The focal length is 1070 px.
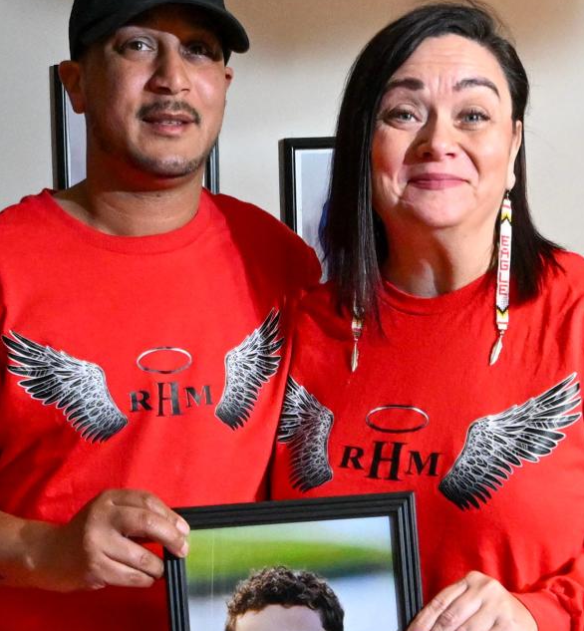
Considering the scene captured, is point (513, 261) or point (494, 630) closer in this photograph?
point (494, 630)

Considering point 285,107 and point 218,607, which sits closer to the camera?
point 218,607

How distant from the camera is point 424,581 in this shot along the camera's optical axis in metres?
1.26

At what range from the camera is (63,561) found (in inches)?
48.0

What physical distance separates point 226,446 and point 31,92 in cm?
131

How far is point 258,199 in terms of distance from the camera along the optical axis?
2.39m

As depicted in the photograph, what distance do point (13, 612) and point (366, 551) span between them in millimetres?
502

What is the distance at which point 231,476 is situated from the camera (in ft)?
4.47

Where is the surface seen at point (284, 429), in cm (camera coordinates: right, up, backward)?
(-1, -15, -140)

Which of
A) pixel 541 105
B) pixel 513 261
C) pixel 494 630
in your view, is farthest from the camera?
pixel 541 105

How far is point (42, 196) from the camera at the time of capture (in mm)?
1481

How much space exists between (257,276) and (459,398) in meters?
0.37

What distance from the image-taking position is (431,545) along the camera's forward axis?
4.11 ft

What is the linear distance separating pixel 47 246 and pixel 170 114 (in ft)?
0.78

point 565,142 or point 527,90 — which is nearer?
point 527,90

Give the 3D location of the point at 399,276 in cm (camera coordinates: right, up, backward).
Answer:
(14, 5, -139)

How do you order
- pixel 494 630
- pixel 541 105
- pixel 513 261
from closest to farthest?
pixel 494 630
pixel 513 261
pixel 541 105

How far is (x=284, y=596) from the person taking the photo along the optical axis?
3.90 ft

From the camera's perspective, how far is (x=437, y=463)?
1.25m

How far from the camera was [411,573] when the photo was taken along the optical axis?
1165 mm

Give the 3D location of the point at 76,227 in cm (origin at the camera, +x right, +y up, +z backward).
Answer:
(-29, 12, -144)

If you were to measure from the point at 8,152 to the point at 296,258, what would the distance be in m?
1.07

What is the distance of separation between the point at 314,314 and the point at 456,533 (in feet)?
1.21
